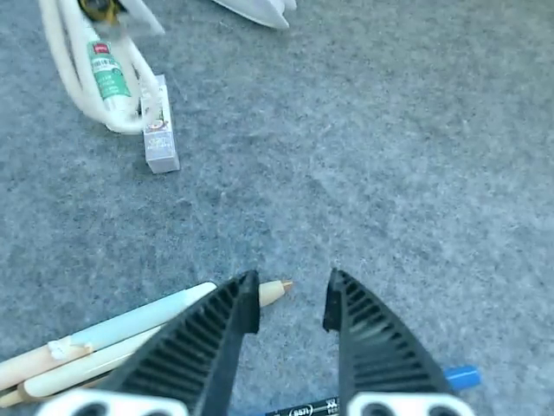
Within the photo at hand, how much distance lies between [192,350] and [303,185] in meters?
0.14

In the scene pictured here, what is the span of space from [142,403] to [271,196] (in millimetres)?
152

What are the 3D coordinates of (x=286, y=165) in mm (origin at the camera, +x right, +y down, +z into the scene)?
(-1, -25, 229)

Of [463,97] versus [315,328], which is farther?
[463,97]

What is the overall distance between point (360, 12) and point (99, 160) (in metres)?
0.20

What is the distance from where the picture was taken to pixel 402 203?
21.9 centimetres

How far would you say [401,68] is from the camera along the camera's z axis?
261 mm

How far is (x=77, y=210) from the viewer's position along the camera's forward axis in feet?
0.71

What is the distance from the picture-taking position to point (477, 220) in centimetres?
21.6

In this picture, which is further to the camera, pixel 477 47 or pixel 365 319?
pixel 477 47

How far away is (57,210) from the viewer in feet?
0.71

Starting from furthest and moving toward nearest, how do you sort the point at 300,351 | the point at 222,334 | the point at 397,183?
the point at 397,183, the point at 300,351, the point at 222,334

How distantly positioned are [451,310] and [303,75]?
6.58 inches

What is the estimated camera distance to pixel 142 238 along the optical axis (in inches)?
8.23

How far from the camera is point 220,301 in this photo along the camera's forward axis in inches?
4.33

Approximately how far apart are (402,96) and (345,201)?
0.279 feet

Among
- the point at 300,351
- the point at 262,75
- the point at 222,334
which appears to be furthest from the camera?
the point at 262,75

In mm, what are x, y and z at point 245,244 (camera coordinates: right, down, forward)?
(-23, 19, 208)

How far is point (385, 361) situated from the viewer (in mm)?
88

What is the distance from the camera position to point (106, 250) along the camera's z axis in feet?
0.68

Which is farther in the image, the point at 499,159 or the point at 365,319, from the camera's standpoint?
the point at 499,159

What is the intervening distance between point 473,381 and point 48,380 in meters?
0.19

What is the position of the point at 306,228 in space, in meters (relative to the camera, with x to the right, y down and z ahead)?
(0.010, 0.011, 0.212)
